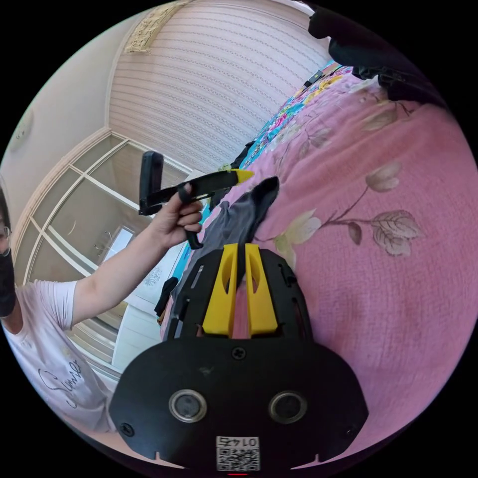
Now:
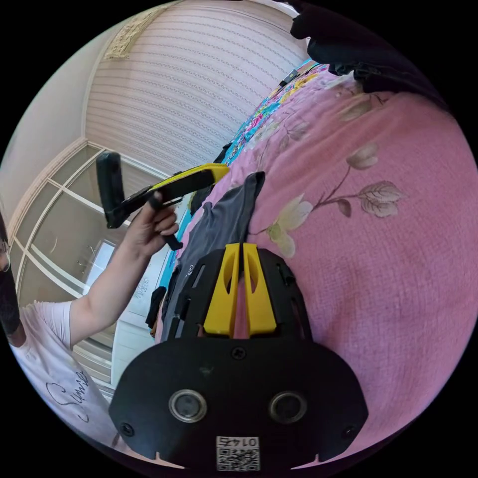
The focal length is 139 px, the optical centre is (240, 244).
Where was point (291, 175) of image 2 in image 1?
[306, 185]
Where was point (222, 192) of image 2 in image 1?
[240, 193]
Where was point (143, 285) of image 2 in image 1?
[156, 274]
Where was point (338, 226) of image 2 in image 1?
[344, 254]
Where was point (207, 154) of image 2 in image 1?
[230, 150]
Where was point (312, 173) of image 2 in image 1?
[328, 186]
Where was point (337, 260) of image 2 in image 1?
[336, 290]
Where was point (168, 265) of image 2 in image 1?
[183, 257]
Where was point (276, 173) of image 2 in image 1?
[293, 181]
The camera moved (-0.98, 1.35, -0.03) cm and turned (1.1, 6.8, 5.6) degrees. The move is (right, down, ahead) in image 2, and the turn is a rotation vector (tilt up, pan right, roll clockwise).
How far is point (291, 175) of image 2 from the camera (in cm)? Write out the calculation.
Match in image 1: (306, 185)
Lens distortion: too large to triangulate
Depth by eye: about 15.5 cm
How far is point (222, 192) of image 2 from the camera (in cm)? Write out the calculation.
Match in image 1: (240, 193)
Lens distortion: small
Without the rotation = (240, 193) rotated by (-1.1, -6.8, -5.6) degrees = (219, 197)
Disparity in y = 197 - 192 = 5 px, too small to triangulate
Depth by eye: about 43.0 cm
